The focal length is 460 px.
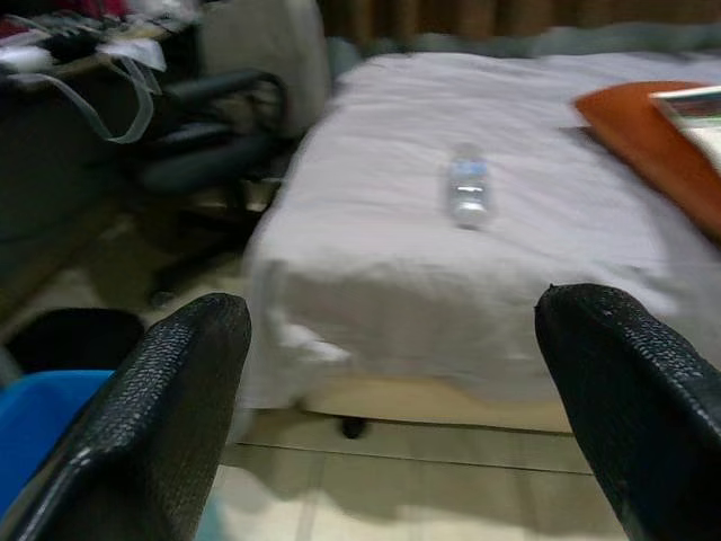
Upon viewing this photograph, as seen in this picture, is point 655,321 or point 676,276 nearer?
point 655,321

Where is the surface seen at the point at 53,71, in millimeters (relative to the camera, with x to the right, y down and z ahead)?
(-575, -369, 848)

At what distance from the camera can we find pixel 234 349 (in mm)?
94

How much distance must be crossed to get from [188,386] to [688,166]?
70.3cm

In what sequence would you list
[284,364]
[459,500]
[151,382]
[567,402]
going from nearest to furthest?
[151,382]
[567,402]
[284,364]
[459,500]

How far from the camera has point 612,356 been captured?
2.85 inches

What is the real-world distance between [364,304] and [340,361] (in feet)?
0.317

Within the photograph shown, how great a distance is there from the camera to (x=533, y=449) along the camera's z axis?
0.856 meters

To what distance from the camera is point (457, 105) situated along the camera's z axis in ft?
3.372

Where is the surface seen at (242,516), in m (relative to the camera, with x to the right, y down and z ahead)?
(-0.213, 0.444, 0.813)

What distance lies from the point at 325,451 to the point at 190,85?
0.764 meters

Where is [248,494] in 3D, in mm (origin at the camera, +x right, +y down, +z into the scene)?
(-210, 416, 840)

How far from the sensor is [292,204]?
738mm

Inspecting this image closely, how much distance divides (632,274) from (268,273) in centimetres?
47.7

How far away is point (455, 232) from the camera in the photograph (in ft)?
2.073

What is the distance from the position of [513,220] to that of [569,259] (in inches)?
3.96

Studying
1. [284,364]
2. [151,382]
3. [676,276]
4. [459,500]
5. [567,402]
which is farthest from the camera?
[459,500]

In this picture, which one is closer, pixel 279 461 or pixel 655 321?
pixel 655 321

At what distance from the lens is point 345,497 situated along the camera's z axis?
2.696 feet

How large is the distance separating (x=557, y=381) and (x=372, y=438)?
86.5cm

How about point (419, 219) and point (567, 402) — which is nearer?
point (567, 402)

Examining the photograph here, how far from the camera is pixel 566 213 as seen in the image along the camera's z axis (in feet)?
2.166

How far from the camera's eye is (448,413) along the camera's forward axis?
74.8 centimetres
